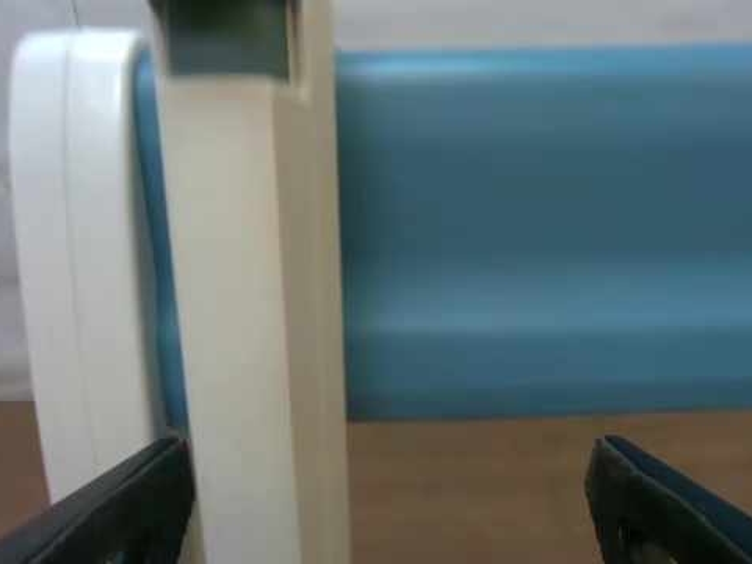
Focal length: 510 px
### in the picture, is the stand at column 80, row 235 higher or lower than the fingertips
higher

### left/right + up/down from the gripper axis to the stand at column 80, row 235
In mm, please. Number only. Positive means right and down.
(-54, -39)

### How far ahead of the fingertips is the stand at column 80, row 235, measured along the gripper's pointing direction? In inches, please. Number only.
0.3

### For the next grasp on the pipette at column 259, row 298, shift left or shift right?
left

